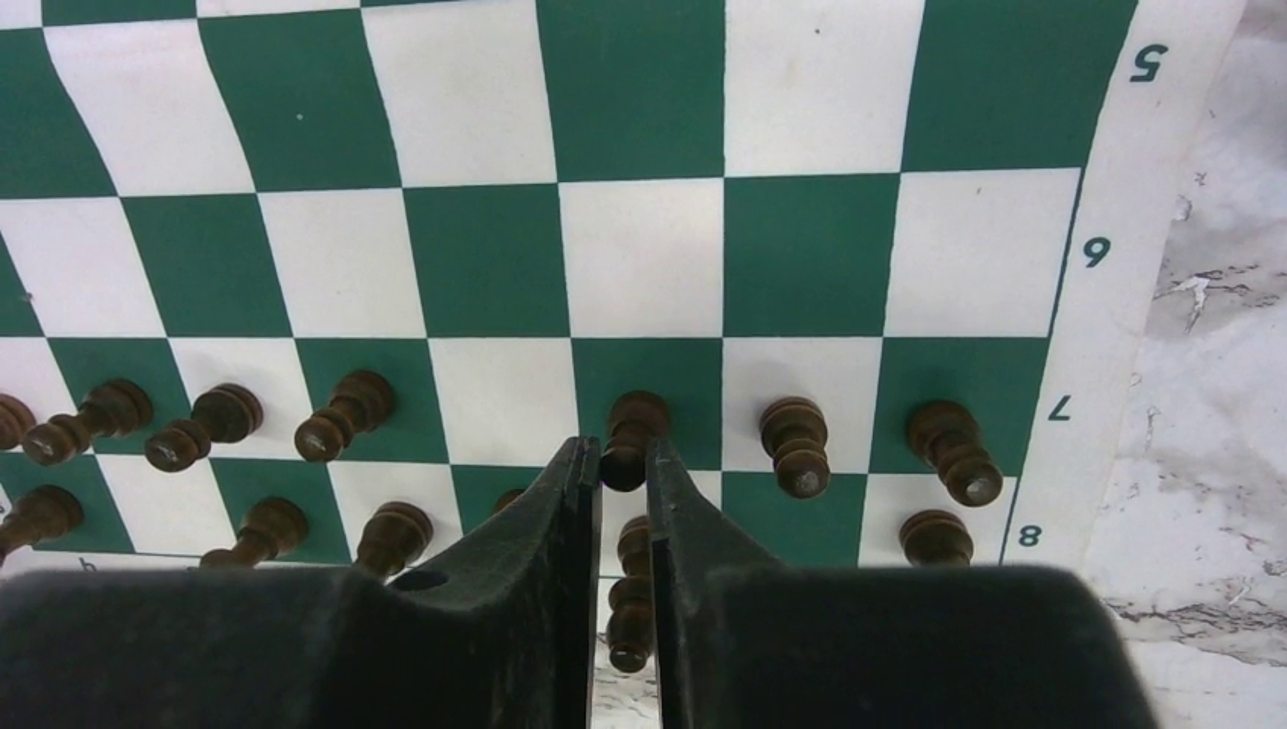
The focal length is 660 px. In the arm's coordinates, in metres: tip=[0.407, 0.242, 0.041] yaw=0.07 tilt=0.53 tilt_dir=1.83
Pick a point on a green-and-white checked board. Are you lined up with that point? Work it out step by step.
Green-and-white checked board: pixel (533, 204)
Where the gripper would land: (632, 424)
Offset right in the image: about -0.022 m
Offset up in the image: about 0.053 m
Image right, in the arm's axes = (cos(yaw), sin(yaw)) = (cos(0.07), sin(0.07)) = (0.998, 0.070)
Image up, in the arm's axes = (-sin(yaw), cos(yaw)) = (-0.070, 0.998)
Move = offset right * image right + offset up * image up = -0.022 * (0.998, 0.070) + 0.053 * (-0.070, 0.998) = (-0.026, 0.051) m
Goal = tip + move = (0.407, 0.242) + (-0.026, 0.051) = (0.381, 0.293) m
Distance to move = sqrt((-0.026)^2 + 0.051^2) = 0.057 m
Lined up (within 0.02 m)? 0.057 >= 0.02, so no
